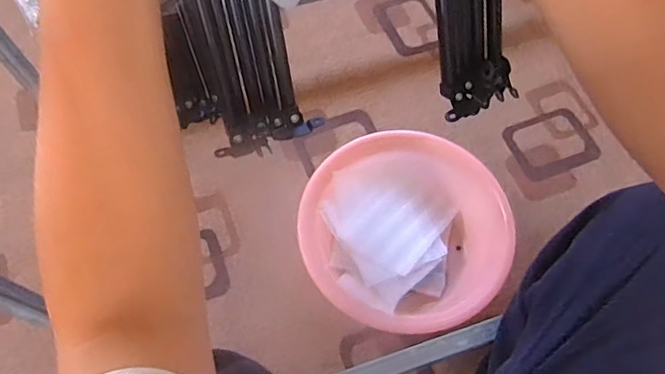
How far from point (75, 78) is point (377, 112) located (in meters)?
0.944

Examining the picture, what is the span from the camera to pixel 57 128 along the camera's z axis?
21.7 cm

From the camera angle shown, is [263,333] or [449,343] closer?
[449,343]

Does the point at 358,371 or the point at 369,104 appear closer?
the point at 358,371

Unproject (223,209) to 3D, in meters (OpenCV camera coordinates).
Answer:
(-0.220, 0.045, 1.024)

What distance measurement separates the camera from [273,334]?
3.007 feet

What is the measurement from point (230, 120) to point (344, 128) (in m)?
0.789

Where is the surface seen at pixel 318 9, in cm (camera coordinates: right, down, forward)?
(-3.6, -45.2, 127.7)

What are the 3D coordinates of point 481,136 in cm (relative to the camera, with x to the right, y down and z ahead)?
(33.2, -11.2, 112.0)

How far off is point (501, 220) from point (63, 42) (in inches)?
31.32

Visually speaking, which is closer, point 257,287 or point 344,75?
point 257,287

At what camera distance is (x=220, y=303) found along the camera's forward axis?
36.96 inches

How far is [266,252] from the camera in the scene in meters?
0.994

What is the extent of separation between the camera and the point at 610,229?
547 mm

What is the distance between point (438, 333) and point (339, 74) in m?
0.614

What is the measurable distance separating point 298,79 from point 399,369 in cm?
67.7

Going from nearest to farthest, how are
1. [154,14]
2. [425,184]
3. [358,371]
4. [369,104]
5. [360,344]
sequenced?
1. [154,14]
2. [358,371]
3. [360,344]
4. [425,184]
5. [369,104]

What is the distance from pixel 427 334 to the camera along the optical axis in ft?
2.774

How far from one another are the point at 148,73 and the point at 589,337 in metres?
0.476

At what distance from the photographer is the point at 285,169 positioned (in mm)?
1049

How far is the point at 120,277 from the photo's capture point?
0.230 m

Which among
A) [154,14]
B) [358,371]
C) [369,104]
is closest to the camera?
[154,14]

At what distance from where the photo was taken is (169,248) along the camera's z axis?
0.244m
